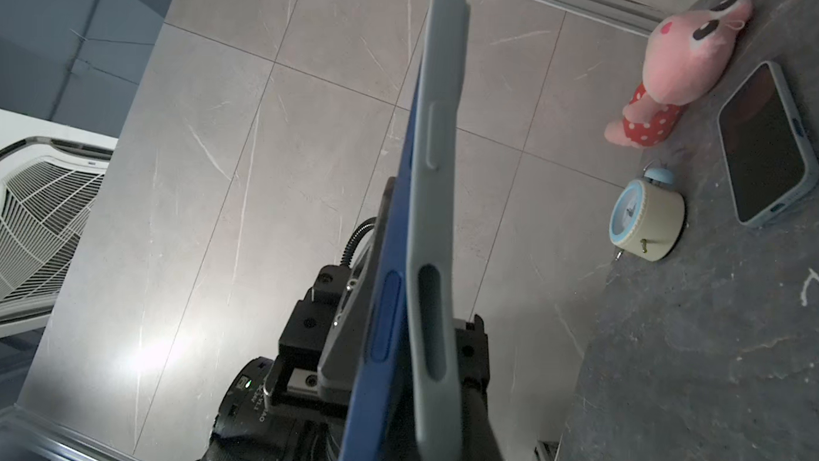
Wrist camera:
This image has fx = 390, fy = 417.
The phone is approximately 7.5 centimetres in width.
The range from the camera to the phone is 34.4 centimetres.
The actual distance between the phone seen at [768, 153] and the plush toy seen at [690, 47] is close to 15.6 centimetres.
